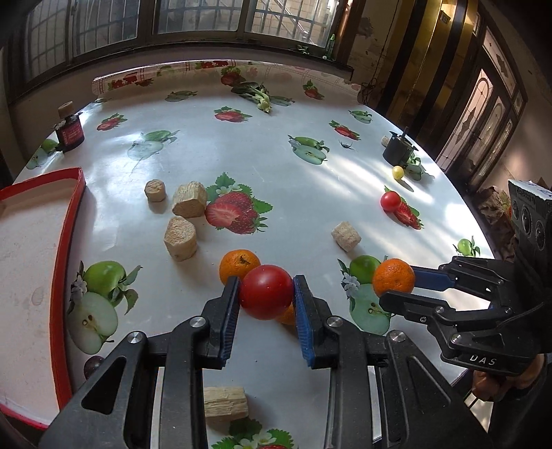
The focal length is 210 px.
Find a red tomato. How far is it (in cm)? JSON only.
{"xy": [266, 291], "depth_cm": 10.7}
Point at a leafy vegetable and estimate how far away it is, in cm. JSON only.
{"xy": [257, 95], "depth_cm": 45.3}
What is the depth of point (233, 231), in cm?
21.4
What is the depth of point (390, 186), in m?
0.332
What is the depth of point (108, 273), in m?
0.157
